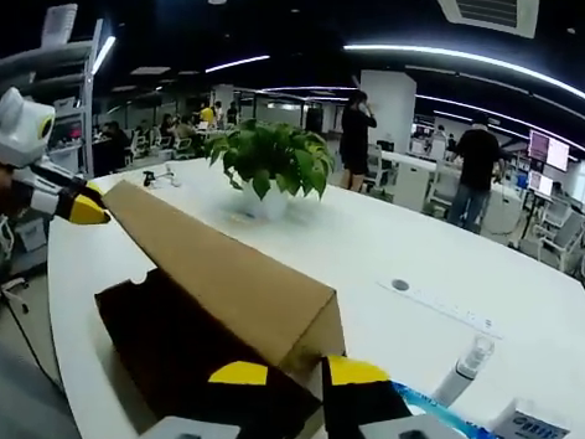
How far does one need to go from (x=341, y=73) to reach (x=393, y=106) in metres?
1.46

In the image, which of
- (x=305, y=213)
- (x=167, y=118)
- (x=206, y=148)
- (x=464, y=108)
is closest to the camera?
(x=206, y=148)

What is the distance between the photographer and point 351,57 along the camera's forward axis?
4.57m

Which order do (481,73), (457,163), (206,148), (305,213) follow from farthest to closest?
(481,73), (457,163), (305,213), (206,148)

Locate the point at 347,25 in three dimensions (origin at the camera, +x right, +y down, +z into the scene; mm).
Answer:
(796, -2963, 3082)

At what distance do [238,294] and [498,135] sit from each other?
6.45 metres

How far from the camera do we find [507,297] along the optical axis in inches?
18.14

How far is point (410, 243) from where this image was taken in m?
0.70

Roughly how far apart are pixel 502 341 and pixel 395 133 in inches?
214.69

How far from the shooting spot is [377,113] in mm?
5157

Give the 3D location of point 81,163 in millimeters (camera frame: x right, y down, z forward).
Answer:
(-1825, -537, 1675)

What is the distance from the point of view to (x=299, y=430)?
15.7 centimetres

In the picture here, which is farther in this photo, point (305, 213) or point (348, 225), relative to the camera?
point (305, 213)

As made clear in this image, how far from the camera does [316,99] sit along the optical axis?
5.78 meters

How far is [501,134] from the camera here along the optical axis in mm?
4203

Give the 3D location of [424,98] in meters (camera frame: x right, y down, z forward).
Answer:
(2.988, -2.856, 5.002)

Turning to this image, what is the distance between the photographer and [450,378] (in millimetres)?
213

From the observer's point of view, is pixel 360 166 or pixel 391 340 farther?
pixel 360 166

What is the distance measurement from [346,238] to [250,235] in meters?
0.26

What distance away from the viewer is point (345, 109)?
9.228ft

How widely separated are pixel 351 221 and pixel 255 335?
0.77 meters

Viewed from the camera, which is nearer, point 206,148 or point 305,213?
point 206,148

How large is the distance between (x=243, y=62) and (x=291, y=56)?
3.627 ft
